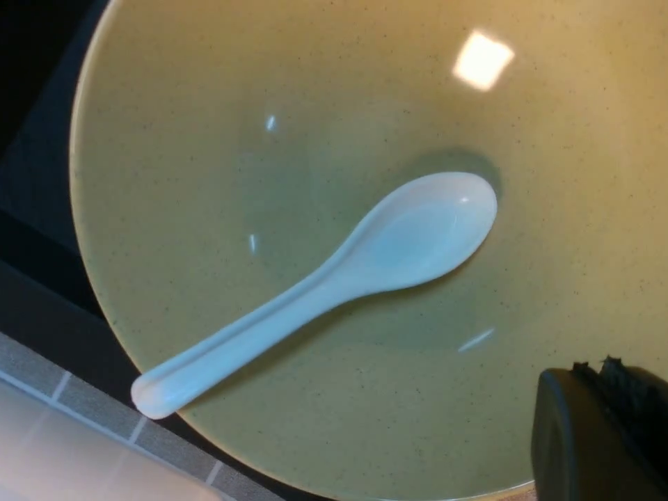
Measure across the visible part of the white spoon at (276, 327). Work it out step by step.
Physical span ≈ 15.8 cm
Edge pixels: (144, 416), (490, 185)
Apparent span = √((490 - 144)² + (416 - 185)²) = 416 px
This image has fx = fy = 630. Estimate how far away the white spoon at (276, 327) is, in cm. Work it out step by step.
Distance = focal length × physical span / apparent span = 630 × 15.8 / 416 = 23.9 cm
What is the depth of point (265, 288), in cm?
24.4
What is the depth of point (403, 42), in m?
0.26
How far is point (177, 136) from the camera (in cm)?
22.7
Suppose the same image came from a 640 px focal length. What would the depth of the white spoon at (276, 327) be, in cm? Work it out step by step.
Distance = focal length × physical span / apparent span = 640 × 15.8 / 416 = 24.3 cm
